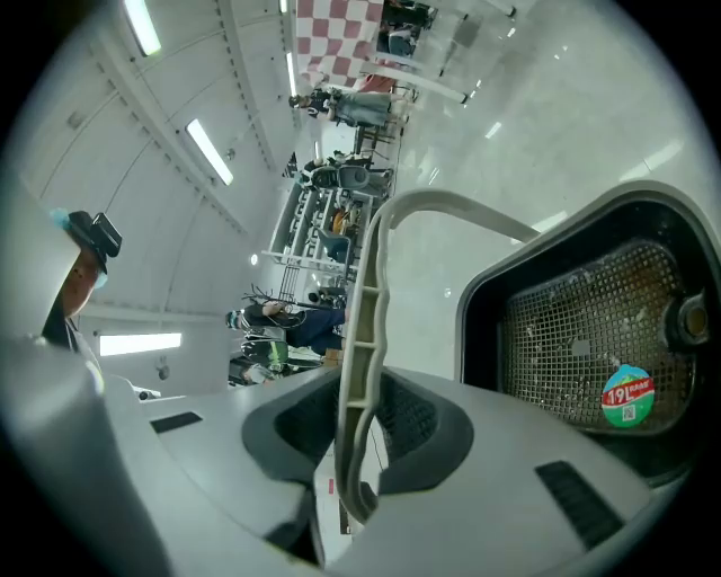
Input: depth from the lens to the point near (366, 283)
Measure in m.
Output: 0.10 m
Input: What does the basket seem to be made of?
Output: Plastic
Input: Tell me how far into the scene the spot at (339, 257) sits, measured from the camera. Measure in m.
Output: 1.90 m
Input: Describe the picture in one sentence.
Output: A fisheye view, turned sideways, shows a gripper holding the pale handle of a dark basket with a mesh bottom, in a bright room with a shiny floor, shelves and people in the background.
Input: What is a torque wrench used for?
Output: Tightening bolts to a set torque
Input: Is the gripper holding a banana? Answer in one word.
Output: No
